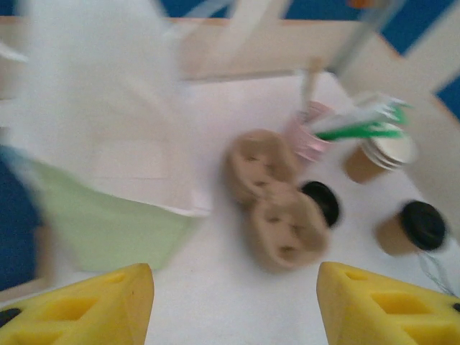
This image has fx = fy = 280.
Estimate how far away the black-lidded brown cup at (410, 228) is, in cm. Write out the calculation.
True span ~ 7.9 cm
Edge pixels: (407, 203), (414, 252)
Apparent span = sqrt((414 - 407)**2 + (252 - 203)**2) = 49 px
Depth = focal length * true span / apparent span = 280 * 7.9 / 49 = 45.1 cm
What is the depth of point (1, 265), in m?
0.308
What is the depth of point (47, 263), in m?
0.333
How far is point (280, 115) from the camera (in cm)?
62.9
